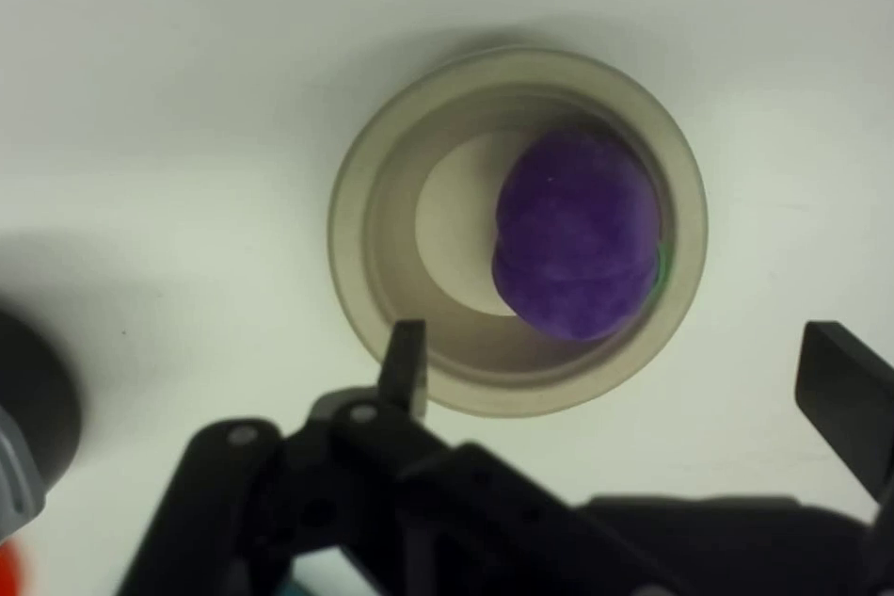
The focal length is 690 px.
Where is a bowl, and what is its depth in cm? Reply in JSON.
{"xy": [443, 140], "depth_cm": 29.4}
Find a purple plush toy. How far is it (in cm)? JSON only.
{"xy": [577, 208], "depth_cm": 25.7}
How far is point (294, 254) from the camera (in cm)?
31.9
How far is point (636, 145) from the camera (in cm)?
28.3
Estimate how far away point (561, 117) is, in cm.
29.2
